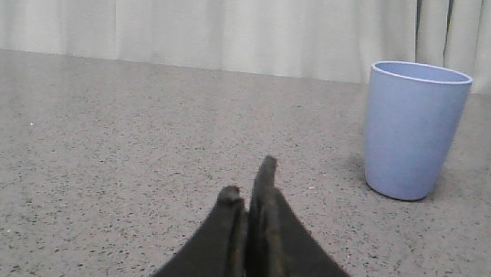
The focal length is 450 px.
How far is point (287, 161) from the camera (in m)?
0.434
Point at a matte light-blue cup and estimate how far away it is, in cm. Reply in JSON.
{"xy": [415, 100], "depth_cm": 33.9}
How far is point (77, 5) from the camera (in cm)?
74.7
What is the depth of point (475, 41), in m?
0.785
